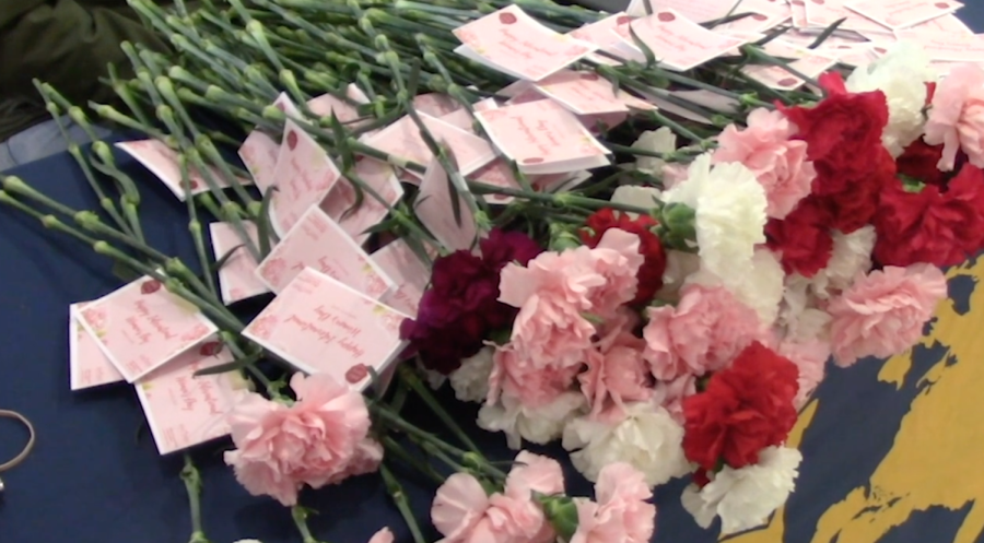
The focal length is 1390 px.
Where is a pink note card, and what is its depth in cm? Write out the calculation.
Pixel: (328, 329)
Opposite edges: (260, 314), (402, 346)
Span in the image = √((402 − 260)² + (346 − 314)²) = 146 px
Actual span ≈ 7.7 cm
Distance = focal length × actual span / span in the image = 1390 × 7.7 / 146 = 73.3 cm
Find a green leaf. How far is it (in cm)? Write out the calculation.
Pixel: (265, 223)
Opposite edges: (262, 257), (270, 187)
Span in the image = √((270 − 262)² + (257 − 187)²) = 70 px
Actual span ≈ 4.0 cm
Distance = focal length × actual span / span in the image = 1390 × 4.0 / 70 = 79.4 cm
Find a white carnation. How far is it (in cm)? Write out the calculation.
Pixel: (630, 444)
Opposite edges: (563, 441), (682, 446)
Span in the image = √((682 − 563)² + (446 − 441)²) = 119 px
Actual span ≈ 5.9 cm
Distance = focal length × actual span / span in the image = 1390 × 5.9 / 119 = 68.9 cm
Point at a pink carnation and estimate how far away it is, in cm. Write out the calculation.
Pixel: (301, 439)
Opposite edges: (225, 457), (369, 423)
Span in the image = √((369 − 225)² + (457 − 423)²) = 148 px
Actual span ≈ 7.1 cm
Distance = focal length × actual span / span in the image = 1390 × 7.1 / 148 = 66.7 cm
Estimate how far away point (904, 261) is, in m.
0.756
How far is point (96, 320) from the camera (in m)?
0.771
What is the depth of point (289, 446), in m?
0.665
